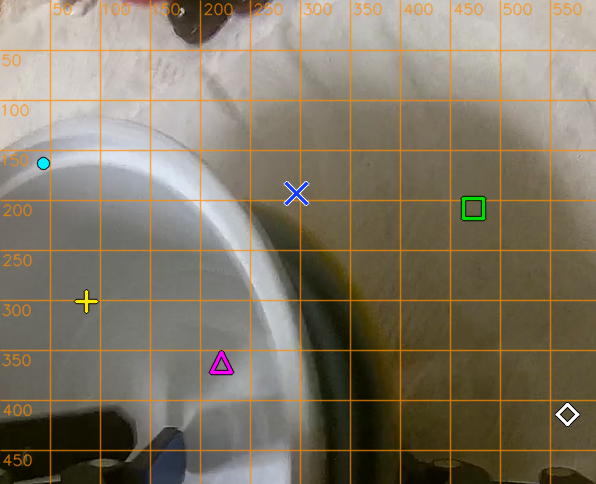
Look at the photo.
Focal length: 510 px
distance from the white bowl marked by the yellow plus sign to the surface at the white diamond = 15.0 centimeters
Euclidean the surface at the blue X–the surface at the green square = 8.3 centimeters
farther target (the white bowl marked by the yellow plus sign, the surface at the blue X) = The surface at the blue X
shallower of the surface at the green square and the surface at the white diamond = The surface at the white diamond
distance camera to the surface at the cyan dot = 11.7 centimeters
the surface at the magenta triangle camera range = 14.0 centimeters
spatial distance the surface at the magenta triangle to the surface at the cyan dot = 7.3 centimeters
